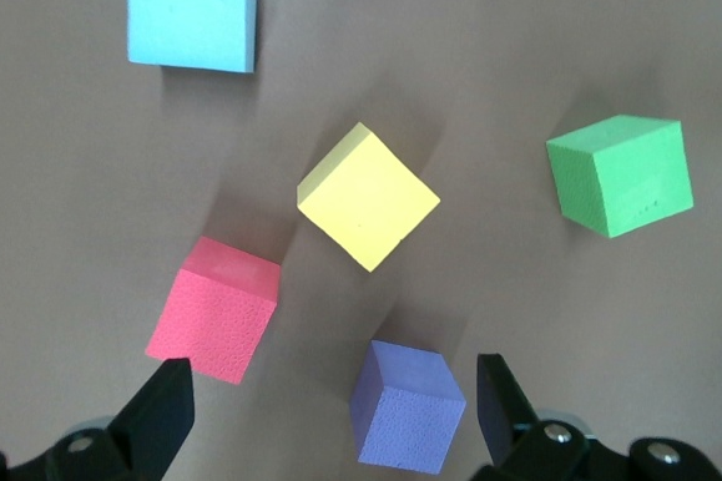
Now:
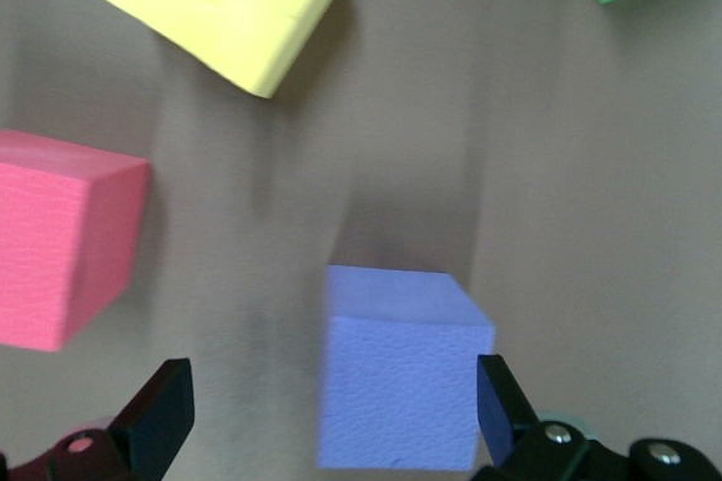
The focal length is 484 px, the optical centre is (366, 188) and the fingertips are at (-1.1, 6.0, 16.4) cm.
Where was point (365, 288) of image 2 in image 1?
[396, 363]
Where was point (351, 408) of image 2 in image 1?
[382, 433]
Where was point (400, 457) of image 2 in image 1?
[402, 462]
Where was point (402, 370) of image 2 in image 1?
[413, 417]
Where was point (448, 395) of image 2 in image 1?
[434, 434]
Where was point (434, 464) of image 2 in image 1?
[419, 468]
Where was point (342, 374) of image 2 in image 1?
[382, 415]
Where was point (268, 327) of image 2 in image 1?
[328, 370]
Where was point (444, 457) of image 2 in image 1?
[425, 466]
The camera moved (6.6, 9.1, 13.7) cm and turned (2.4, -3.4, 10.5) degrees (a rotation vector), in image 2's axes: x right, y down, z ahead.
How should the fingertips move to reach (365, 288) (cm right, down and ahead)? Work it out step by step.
Same point in image 1: (396, 363)
Lens distortion: small
Corrected for the turn = (396, 363) rotated by (-2.4, 3.4, -10.5) degrees = (460, 376)
Shift in x = 460 - 365 = 95 px
Pixels from centre = 460 - 366 = 94 px
Depth = (focal length · move right - pixels from centre · move ahead) / shift = (484 · 6.6 - 94 · 13.7) / 95 = (3194.4 - 1287.8) / 95 = 1906.6 / 95 = 20.1 cm
Right of the camera = (x - centre x) · depth / focal length = (365 - 366) · 20.1 / 484 = 0.0 cm
Down from the camera = (y - centre y) · depth / focal length = (288 - 188) · 20.1 / 484 = 4.2 cm
From the fingertips = (right, down, depth) - fingertips = (0.0, 4.2, 20.1) - (-1.1, 6.0, 16.4) = (1.1, -1.8, 3.7) cm
Between the fingers? no
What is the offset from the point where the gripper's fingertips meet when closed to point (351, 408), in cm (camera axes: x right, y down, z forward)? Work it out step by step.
Same point in image 1: (382, 433)
Lens distortion: small
Corrected for the turn = (382, 433) rotated by (-2.4, 3.4, -10.5) degrees = (459, 451)
Shift in x = 459 - 351 = 108 px
Pixels from centre = 459 - 366 = 93 px
Depth = (focal length · move right - pixels from centre · move ahead) / shift = (484 · 6.6 - 93 · 13.7) / 108 = (3194.4 - 1274.1) / 108 = 1920.3 / 108 = 17.8 cm
Right of the camera = (x - centre x) · depth / focal length = (351 - 366) · 17.8 / 484 = -0.6 cm
Down from the camera = (y - centre y) · depth / focal length = (408 - 188) · 17.8 / 484 = 8.1 cm
From the fingertips = (right, down, depth) - fingertips = (-0.6, 8.1, 17.8) - (-1.1, 6.0, 16.4) = (0.5, 2.1, 1.4) cm
Between the fingers? no
